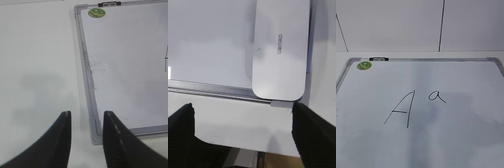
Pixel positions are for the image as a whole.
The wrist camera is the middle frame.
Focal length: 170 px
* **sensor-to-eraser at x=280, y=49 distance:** 8.2 in.
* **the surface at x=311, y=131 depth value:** 3.6 in.
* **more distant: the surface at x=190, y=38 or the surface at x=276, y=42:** The surface at x=190, y=38.
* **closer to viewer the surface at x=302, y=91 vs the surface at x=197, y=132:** The surface at x=302, y=91.
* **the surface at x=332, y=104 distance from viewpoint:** 9.2 in.
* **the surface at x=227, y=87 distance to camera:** 9.7 in.
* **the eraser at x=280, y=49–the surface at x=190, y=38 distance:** 5.3 in.
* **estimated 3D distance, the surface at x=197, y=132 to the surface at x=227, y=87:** 3.3 in.
